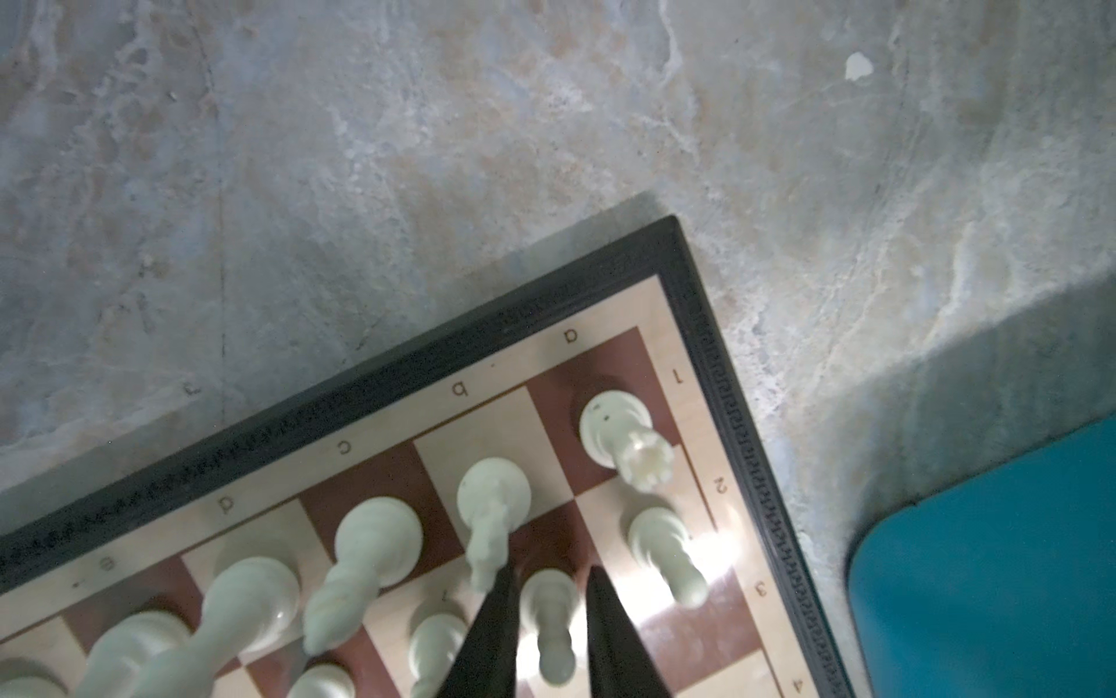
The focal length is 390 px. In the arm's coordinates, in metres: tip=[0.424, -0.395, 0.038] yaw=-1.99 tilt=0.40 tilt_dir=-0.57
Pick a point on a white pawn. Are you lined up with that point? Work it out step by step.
White pawn: pixel (547, 609)
Spot straight below the gripper: (544, 563)
Gap right in the picture ≈ 0.000 m
Gap up in the picture ≈ -0.007 m
Picture right, in the arm's axes = (cos(yaw), sin(yaw)) = (cos(-1.99), sin(-1.99)) = (-0.407, -0.913)
Picture up, in the arm's axes = (-sin(yaw), cos(yaw)) = (0.913, -0.407)
Move = gap right × picture right + gap up × picture up = 0.000 × (-0.407, -0.913) + (-0.007) × (0.913, -0.407) = (-0.006, 0.003) m
Target = tip + move = (0.424, -0.395) + (-0.006, 0.003) = (0.418, -0.392) m
Distance to move = √((-0.006)² + 0.003²) = 0.007 m
Lined up (within 0.02 m)? 0.007 < 0.02, so yes
